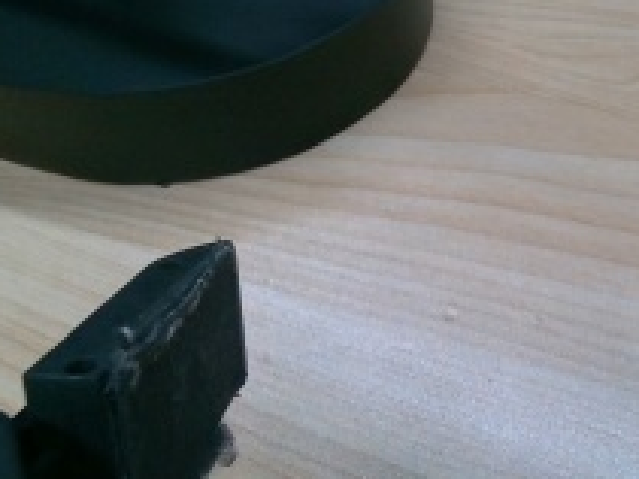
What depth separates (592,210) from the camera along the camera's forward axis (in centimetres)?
15.5

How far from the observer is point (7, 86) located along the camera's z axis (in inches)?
6.49

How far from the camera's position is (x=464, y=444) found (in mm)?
124

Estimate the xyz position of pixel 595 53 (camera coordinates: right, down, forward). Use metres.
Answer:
(0.085, -0.058, 0.192)

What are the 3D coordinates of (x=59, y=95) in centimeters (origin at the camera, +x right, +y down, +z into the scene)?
(-5.8, -3.2, 16.1)

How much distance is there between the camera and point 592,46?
7.63 inches

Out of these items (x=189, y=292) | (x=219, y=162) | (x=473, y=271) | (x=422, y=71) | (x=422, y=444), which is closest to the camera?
(x=189, y=292)

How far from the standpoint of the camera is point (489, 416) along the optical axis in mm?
127

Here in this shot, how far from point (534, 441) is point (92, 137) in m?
0.124

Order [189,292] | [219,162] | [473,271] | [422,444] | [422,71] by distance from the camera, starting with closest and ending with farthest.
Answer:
[189,292] → [422,444] → [473,271] → [219,162] → [422,71]

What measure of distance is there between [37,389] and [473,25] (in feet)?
0.583

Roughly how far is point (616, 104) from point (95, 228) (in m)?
0.143

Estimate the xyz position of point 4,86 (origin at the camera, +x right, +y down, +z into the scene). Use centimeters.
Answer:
(-7.0, -3.5, 16.5)

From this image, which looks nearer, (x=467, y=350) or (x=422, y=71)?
(x=467, y=350)

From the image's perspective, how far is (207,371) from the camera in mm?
90

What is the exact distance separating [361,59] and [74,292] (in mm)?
89

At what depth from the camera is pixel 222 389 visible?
0.311ft

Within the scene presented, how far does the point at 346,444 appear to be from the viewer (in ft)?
0.421

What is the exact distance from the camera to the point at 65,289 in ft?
0.534

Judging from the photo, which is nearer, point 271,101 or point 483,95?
point 271,101

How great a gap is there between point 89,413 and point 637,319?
0.368 feet

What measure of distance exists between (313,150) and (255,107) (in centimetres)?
2.3

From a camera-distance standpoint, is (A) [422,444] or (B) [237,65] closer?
(A) [422,444]
